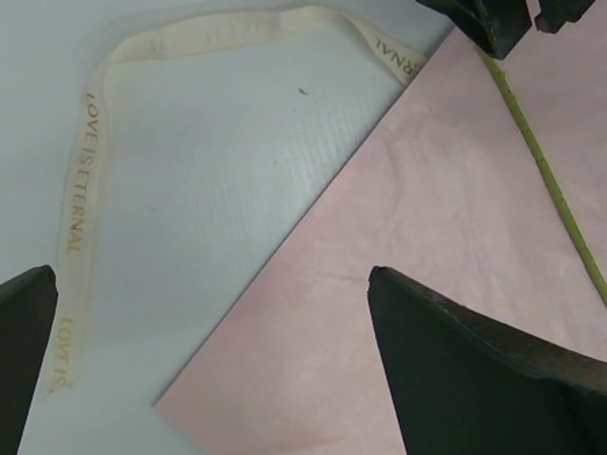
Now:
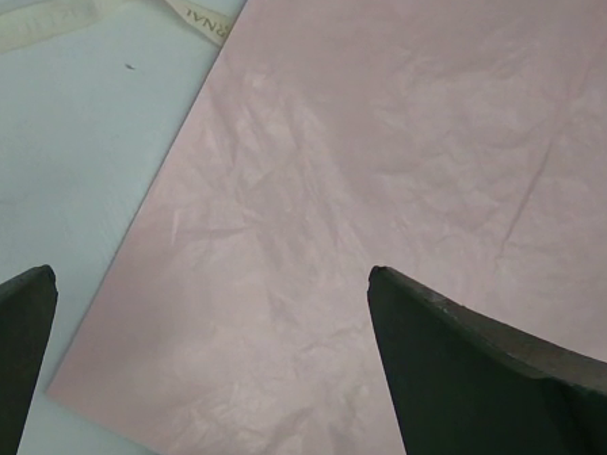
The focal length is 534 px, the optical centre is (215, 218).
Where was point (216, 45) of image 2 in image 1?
[400, 83]
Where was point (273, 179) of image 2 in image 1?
[432, 237]
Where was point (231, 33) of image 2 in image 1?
[419, 72]
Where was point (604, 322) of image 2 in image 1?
out of view
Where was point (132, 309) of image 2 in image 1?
[256, 342]
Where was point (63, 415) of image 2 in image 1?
[166, 430]
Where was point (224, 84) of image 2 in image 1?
[400, 126]
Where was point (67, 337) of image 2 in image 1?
[185, 356]
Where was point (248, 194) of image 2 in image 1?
[402, 248]
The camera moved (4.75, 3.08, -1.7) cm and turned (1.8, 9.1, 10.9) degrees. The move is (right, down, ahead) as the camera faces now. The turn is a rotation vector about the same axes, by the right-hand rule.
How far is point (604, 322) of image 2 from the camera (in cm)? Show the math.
Match in image 1: out of view, so can't triangulate
Depth ~ 42.7 cm
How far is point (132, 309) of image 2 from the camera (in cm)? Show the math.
Match in image 1: (256, 342)
Lens distortion: small
Without the rotation = (256, 342) rotated by (-1.8, -9.1, -10.9) degrees = (196, 357)
Shift in x = 196 - 132 = 64 px
Pixels from centre = 196 - 215 = -19 px
Depth = (focal length * move right - pixels from centre * move ahead) / shift = (534 * 4.75 - (-19) * (-1.7)) / 64 = (2536.5 - 32.3) / 64 = 2504.2 / 64 = 39.1 cm
